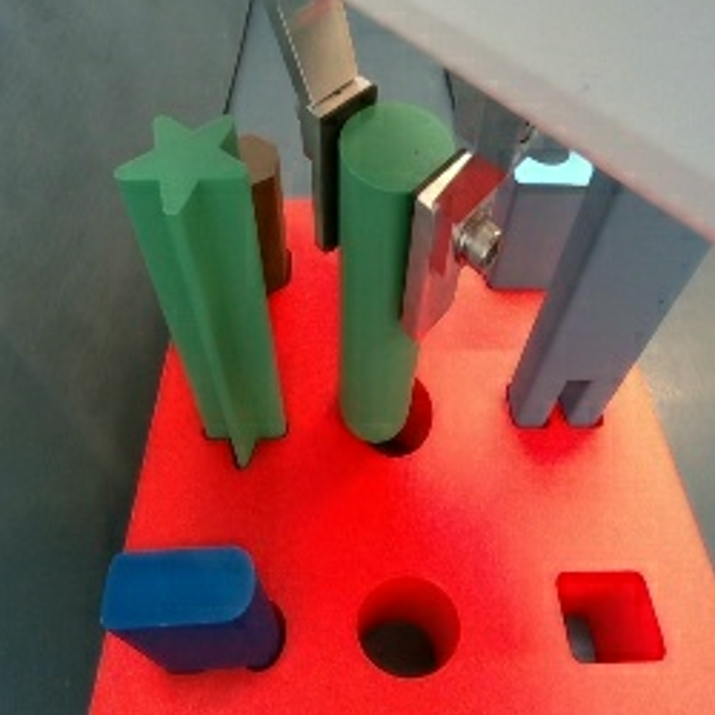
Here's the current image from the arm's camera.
- Give a pixel on a small blue block, and its distance along the optical axis in cm.
- x=184, y=607, 11.5 centimetres
- Locate a green star-topped post with one point.
- x=201, y=275
- Find the red board. Give the pixel, then the depth in cm.
- x=310, y=533, 17.7 centimetres
